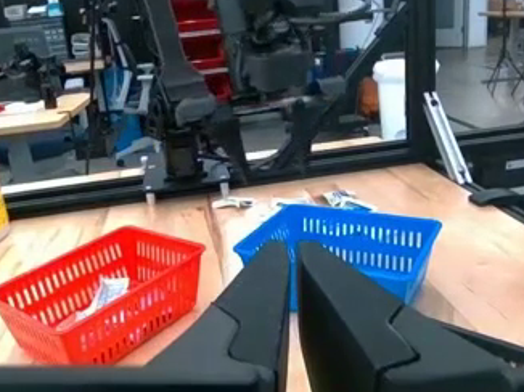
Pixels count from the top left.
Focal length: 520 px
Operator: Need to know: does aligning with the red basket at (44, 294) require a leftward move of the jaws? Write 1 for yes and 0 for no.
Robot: 1
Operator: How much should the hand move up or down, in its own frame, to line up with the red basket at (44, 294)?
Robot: 19.5 cm down
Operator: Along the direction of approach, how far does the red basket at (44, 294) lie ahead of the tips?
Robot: Approx. 29.2 cm
